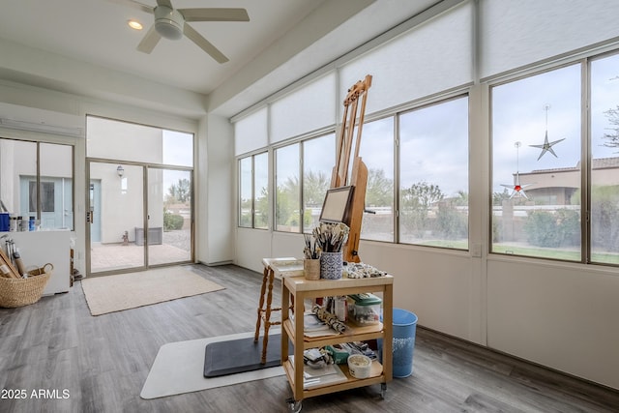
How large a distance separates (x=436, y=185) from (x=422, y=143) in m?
0.48

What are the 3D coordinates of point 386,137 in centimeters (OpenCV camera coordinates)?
(92, -82, 343)

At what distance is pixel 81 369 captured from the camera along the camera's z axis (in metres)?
2.21

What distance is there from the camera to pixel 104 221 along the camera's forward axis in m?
5.34

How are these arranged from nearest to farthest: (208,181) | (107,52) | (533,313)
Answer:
1. (533,313)
2. (107,52)
3. (208,181)

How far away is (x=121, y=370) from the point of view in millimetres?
2205

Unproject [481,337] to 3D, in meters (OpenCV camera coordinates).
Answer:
(1.51, 1.15, 2.53)

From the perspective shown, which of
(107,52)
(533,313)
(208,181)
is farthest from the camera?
(208,181)

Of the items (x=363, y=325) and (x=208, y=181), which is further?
(x=208, y=181)

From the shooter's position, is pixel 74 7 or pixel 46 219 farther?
pixel 46 219

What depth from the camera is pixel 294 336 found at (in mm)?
1755

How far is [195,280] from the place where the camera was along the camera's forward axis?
4.87m

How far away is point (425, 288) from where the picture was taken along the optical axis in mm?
2916

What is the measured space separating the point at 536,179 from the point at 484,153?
0.44 metres

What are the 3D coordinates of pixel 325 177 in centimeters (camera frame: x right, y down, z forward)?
(24, -43, 425)

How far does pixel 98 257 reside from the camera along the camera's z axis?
17.3ft

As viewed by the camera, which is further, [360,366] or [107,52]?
[107,52]

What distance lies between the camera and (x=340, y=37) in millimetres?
3330

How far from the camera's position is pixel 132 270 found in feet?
18.2

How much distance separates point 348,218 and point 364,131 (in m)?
1.89

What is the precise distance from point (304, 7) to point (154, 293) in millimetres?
4288

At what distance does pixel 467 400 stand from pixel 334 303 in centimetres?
104

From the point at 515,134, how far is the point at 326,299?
6.85 feet
